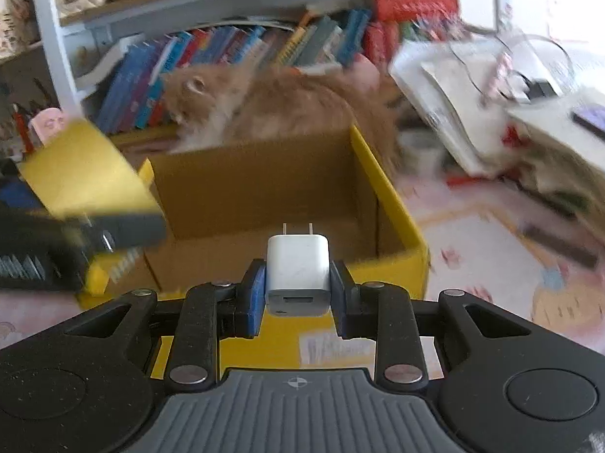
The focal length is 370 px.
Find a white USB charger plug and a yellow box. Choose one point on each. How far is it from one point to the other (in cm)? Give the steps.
White USB charger plug: pixel (298, 271), depth ≈ 12.3 cm
Yellow box: pixel (400, 208), depth ≈ 25.0 cm
Offset across the image ≈ 7.5 cm
Depth offset = 25.0 - 12.3 = 12.7 cm
Straight-line distance = √(offset across the image² + depth offset²) = √(7.5² + 12.7²) = 14.7 cm
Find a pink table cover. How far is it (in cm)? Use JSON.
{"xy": [503, 262], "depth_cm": 33.3}
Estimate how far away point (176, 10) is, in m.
0.792
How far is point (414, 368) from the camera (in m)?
0.057
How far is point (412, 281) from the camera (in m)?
0.219
